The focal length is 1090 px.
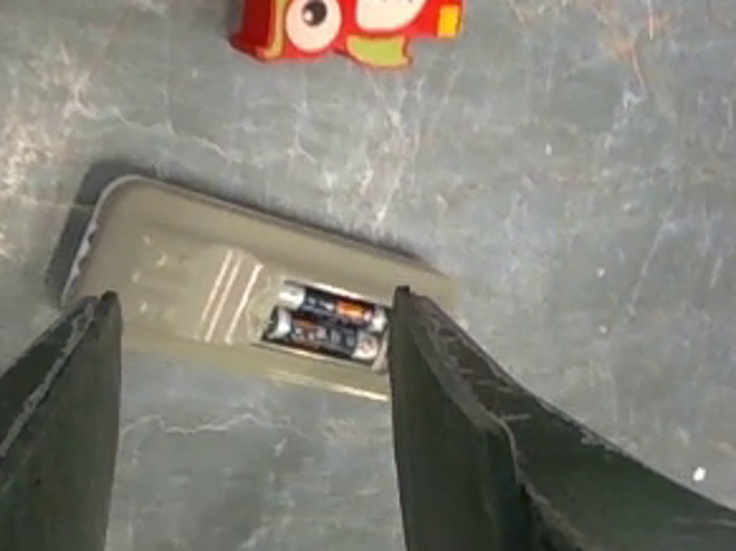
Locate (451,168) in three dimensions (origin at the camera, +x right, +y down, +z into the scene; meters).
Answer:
(0.028, -0.038, 0.378)

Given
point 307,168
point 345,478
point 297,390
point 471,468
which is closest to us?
point 471,468

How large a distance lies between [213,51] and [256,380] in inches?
4.50

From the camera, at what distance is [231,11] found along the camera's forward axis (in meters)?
0.313

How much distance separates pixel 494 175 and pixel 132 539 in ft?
0.576

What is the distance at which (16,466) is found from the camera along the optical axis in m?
0.087

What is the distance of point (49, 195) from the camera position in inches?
12.00

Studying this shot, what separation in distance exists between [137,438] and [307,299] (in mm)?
72

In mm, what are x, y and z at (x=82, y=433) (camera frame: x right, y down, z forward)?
(-30, 16, 112)

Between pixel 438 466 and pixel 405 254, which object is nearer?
pixel 438 466

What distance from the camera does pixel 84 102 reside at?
0.983 feet

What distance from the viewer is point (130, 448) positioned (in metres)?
0.352

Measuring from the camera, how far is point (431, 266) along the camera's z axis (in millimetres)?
389

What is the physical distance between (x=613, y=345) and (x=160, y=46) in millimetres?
236

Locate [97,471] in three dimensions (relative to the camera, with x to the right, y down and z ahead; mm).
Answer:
(-31, 22, 125)

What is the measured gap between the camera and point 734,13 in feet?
1.380

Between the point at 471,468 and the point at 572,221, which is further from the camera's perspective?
the point at 572,221

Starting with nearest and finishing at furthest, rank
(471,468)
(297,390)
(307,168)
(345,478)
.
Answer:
(471,468) → (307,168) → (297,390) → (345,478)

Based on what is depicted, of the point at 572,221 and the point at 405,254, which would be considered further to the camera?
the point at 572,221

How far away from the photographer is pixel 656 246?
17.57 inches

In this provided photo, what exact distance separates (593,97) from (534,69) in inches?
1.22

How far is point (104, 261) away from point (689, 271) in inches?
10.20

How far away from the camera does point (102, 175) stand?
1.022ft
